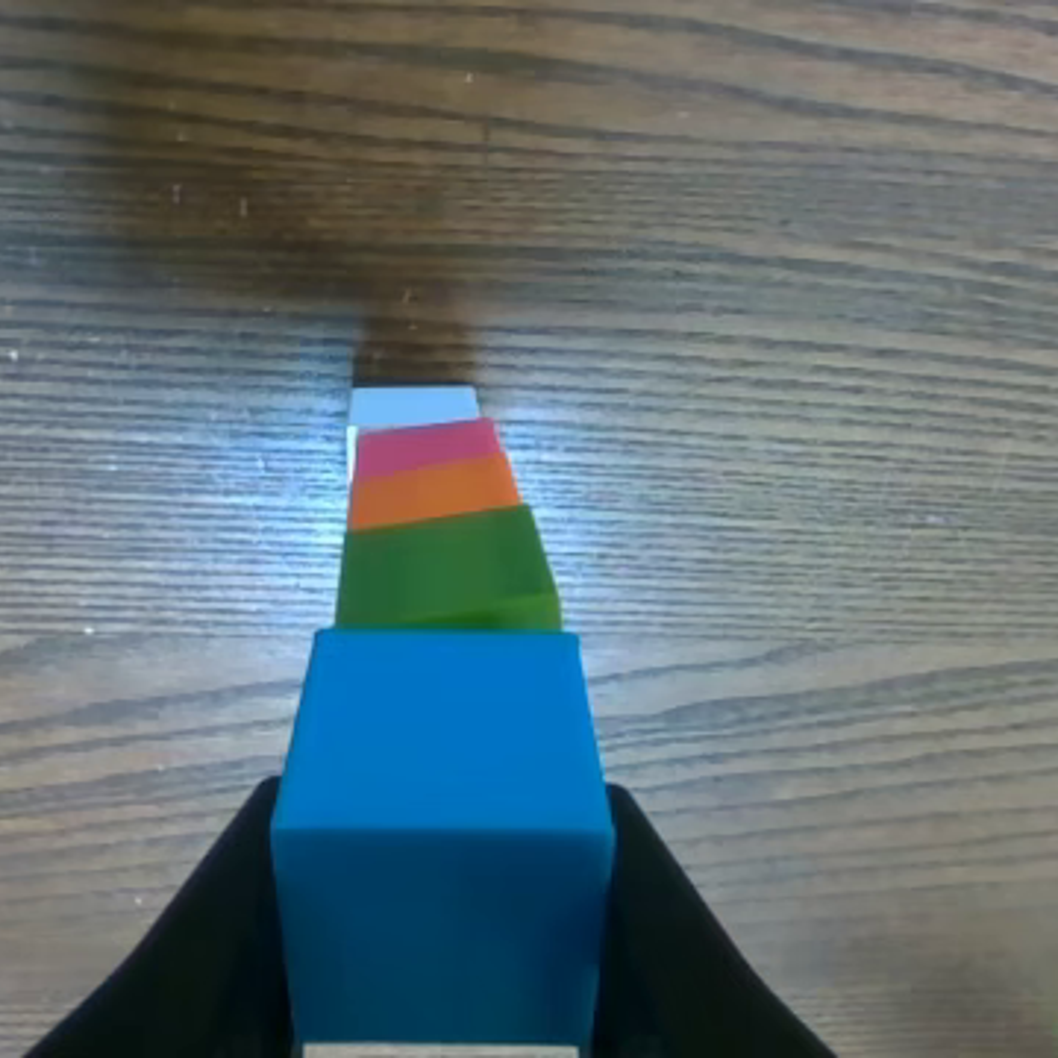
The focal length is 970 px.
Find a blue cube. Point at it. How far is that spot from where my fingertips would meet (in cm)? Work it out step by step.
Where the fingertips would meet: at (439, 835), depth ≈ 9.9 cm
Blue cube: at (445, 839), depth ≈ 7.8 cm
Ahead = object depth - fingertip depth = 7.8 - 9.9 = -2.1 cm
Right of the fingertips ≈ 0.0 cm
Down from the fingertips ≈ -0.6 cm
Total distance = √(ahead² + right² + down²) = √((-2.1)² + 0.0² + (-0.6)²) = 2.2 cm
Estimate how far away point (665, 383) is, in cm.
20.6
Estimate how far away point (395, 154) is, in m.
0.185
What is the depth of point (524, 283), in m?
0.196
